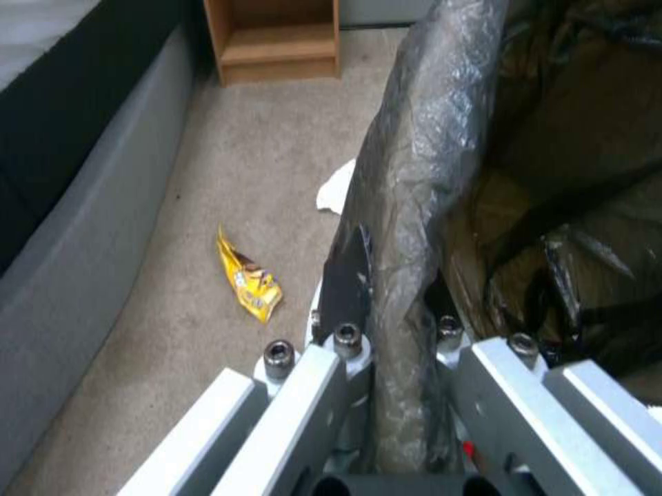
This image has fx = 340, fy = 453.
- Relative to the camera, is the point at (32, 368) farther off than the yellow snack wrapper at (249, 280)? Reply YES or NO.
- NO
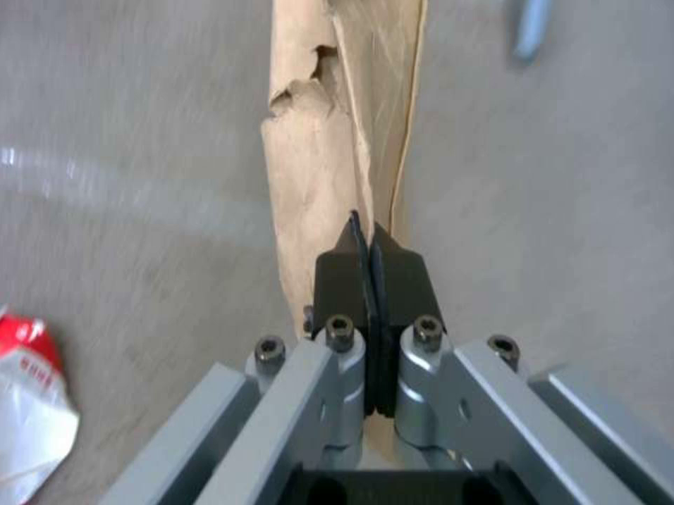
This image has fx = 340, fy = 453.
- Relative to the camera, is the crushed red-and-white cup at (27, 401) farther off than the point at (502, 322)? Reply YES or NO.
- NO
